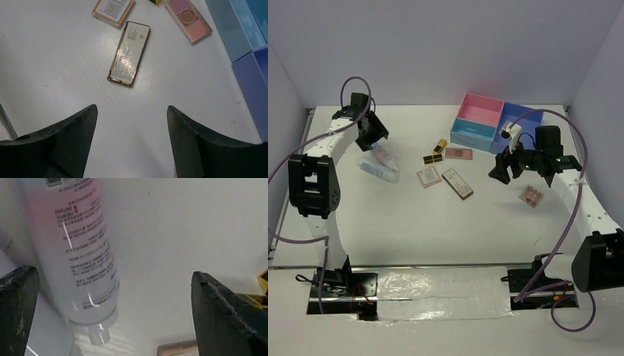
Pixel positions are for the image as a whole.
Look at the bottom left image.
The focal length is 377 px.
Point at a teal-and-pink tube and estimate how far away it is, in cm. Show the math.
Location: (72, 207)
Opposite edges: (33, 236), (104, 218)
Apparent span = sqrt((104 - 33)^2 + (236 - 218)^2) = 73 px
True span: about 4.1 cm
Distance = focal length * true span / apparent span = 377 * 4.1 / 73 = 21.2 cm
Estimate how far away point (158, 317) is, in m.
0.307
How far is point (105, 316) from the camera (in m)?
0.239
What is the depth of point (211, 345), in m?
0.112
